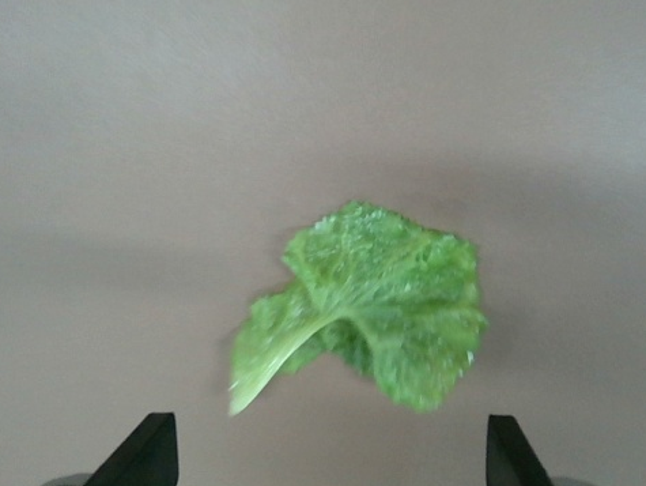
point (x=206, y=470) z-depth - 362 mm
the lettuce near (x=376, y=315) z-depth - 313 mm
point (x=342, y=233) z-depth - 316 mm
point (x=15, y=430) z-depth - 359 mm
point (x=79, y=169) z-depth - 317 mm
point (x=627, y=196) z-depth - 308 mm
